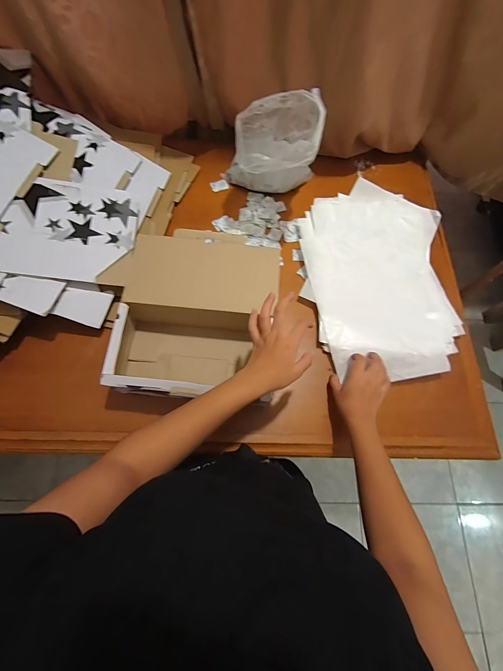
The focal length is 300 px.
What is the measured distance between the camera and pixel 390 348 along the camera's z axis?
0.607 m

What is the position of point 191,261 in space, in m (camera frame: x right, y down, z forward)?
(-0.123, -0.150, 0.601)

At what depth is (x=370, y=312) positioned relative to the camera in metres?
0.639

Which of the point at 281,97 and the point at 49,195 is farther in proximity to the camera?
the point at 49,195

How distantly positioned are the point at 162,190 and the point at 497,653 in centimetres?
185.1

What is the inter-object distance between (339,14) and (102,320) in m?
0.678

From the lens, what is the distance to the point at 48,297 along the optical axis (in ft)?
1.772

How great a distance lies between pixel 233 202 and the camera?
738 millimetres

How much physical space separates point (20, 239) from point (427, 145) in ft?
3.124

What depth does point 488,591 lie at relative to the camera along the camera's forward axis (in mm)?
1192

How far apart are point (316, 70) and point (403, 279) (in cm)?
45.9

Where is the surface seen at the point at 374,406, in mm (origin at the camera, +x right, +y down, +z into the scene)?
(206, 118, 519)

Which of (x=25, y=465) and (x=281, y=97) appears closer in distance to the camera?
(x=281, y=97)

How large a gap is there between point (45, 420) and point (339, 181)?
0.878 m

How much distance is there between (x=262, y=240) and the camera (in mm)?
692

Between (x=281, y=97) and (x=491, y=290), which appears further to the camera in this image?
(x=491, y=290)

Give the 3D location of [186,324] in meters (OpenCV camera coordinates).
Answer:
(-0.133, -0.024, 0.606)

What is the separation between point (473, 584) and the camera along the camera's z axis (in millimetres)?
1191

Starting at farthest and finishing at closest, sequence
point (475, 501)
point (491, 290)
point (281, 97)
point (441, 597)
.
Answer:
1. point (491, 290)
2. point (475, 501)
3. point (281, 97)
4. point (441, 597)

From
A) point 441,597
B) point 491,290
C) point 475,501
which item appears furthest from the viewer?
point 491,290

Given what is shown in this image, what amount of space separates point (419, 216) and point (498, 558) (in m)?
1.386

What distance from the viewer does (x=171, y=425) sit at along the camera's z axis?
37.8cm

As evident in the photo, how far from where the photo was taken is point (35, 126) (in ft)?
1.979
